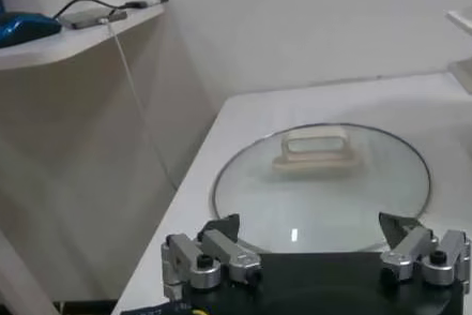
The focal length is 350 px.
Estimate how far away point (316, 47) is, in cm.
73.4
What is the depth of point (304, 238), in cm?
38.2
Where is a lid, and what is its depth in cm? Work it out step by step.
Pixel: (308, 184)
Edges: (213, 188), (429, 188)
Apparent span = 429 - 213 = 216 px
Actual span ~ 27.7 cm
Distance = focal length * actual span / apparent span = 350 * 27.7 / 216 = 44.9 cm
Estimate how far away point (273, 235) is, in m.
0.391
